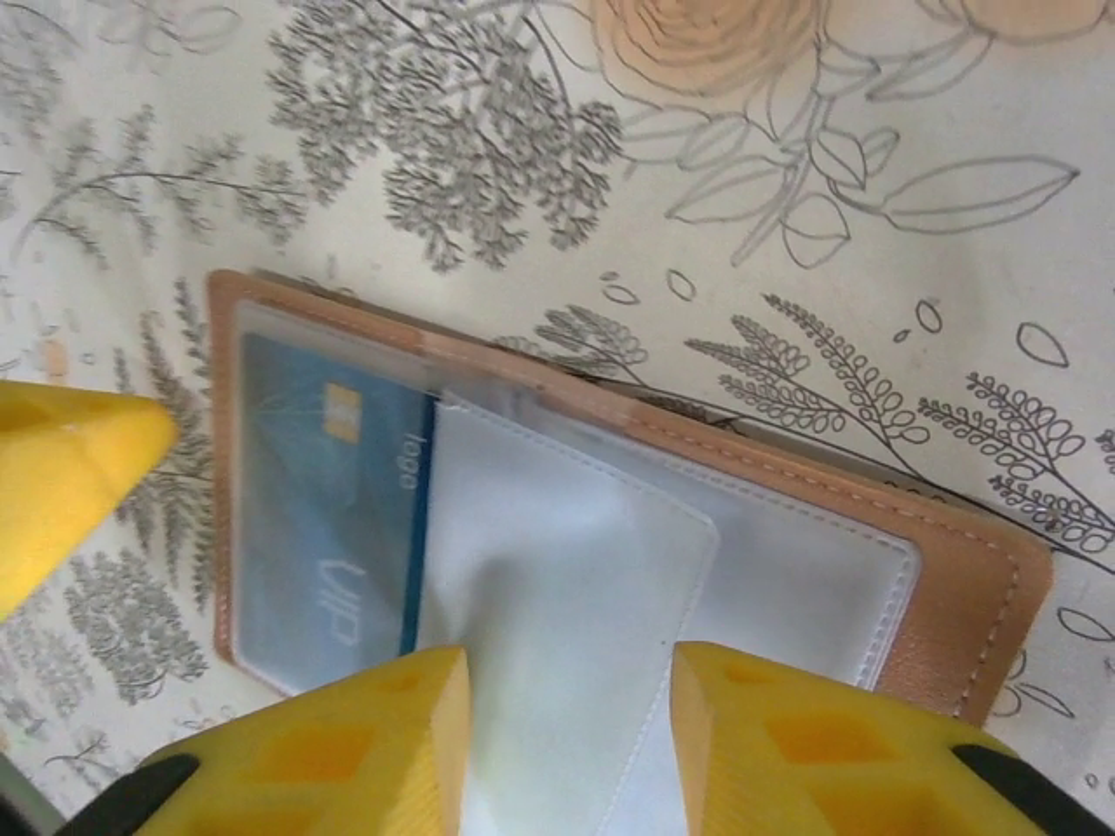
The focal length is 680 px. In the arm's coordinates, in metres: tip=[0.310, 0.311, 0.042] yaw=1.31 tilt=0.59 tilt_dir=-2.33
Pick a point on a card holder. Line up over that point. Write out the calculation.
Card holder: pixel (976, 566)
Spot straight below the gripper: (642, 607)
Error right in the image ≈ 0.048 m
Error up in the image ≈ 0.014 m
Image right, in the arm's axes = (cos(yaw), sin(yaw)) = (cos(1.31), sin(1.31)) = (0.258, 0.966)
Image up, in the arm's axes = (-sin(yaw), cos(yaw)) = (-0.966, 0.258)
Move = error right * image right + error up * image up = 0.048 * (0.258, 0.966) + 0.014 * (-0.966, 0.258) = (-0.001, 0.050) m
Target = tip + move = (0.310, 0.311) + (-0.001, 0.050) = (0.309, 0.361) m
Distance to move = sqrt((-0.001)^2 + 0.050^2) = 0.050 m
Lined up already (within 0.02 m)? 0.050 >= 0.02, so no
